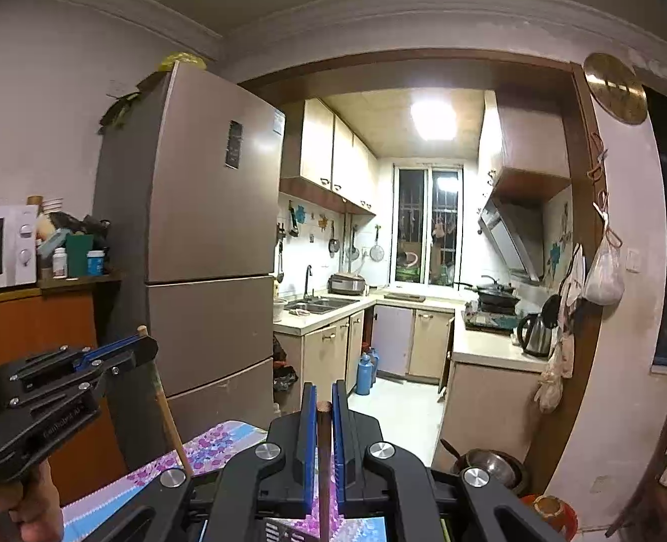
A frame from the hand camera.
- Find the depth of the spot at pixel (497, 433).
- Roughly 122.8 cm from the viewpoint.
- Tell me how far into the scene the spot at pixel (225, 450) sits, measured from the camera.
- Depth: 62.3 cm.
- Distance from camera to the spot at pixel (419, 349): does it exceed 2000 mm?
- Yes.
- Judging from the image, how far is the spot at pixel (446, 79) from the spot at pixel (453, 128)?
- Best guess: 125.3 cm.
